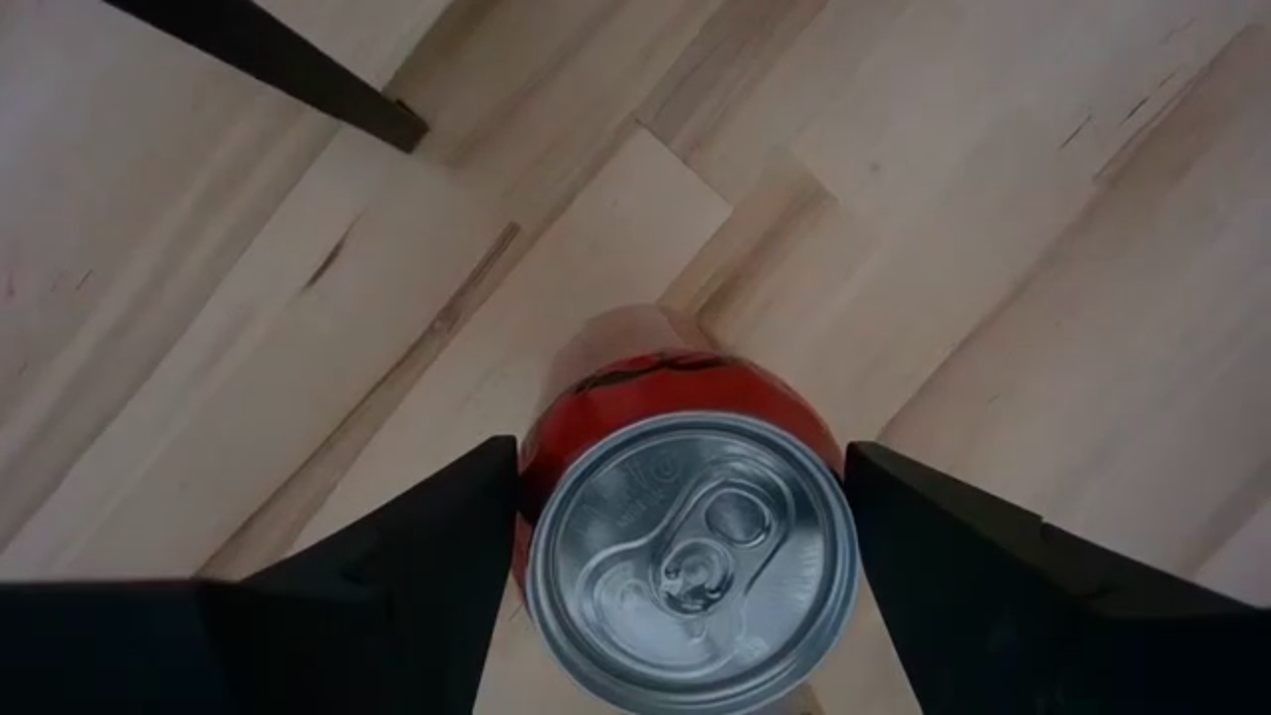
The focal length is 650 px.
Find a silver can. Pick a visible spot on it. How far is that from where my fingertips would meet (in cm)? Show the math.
Where the fingertips would meet: pixel (699, 476), depth ≈ 11.0 cm
Silver can: pixel (690, 584), depth ≈ 10.0 cm
Forward = object depth − fingertip depth = 10.0 − 11.0 = -1.0 cm
Right of the fingertips ≈ -0.2 cm
Down from the fingertips ≈ 1.5 cm
Straight-line distance = √(forward² + right² + down²) = √((-1.0)² + (-0.2)² + 1.5²) = 1.8 cm
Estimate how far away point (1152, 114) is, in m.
0.22
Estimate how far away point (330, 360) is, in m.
0.21
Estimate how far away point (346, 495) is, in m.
0.22
